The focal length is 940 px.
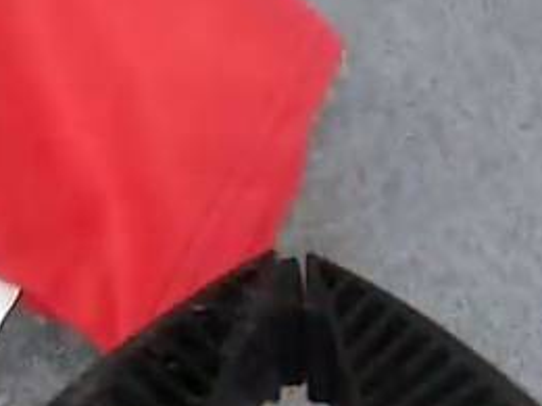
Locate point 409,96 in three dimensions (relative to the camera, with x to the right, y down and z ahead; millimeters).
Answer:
(66, -51, 447)

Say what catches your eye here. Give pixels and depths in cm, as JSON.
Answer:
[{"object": "red shirt", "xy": [21, 63], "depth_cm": 28.8}]

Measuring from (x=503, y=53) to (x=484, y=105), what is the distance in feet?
0.106

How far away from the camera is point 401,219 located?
44.4 cm

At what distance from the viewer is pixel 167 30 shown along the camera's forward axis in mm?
313

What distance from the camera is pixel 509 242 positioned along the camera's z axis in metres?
0.494

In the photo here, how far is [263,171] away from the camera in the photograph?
32.4 centimetres

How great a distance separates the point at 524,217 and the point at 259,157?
22.8 cm

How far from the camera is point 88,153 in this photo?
0.299 metres

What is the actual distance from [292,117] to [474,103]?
0.175 metres

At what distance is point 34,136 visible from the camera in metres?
0.289

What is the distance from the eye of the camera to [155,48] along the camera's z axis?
310mm

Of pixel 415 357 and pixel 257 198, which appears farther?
pixel 257 198

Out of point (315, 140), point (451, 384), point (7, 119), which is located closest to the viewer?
point (451, 384)

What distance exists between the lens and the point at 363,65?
428 millimetres

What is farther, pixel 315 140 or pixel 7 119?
pixel 315 140

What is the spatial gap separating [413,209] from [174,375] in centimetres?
34.8

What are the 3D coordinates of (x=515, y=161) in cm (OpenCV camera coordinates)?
(13.1, -2.2, 49.8)
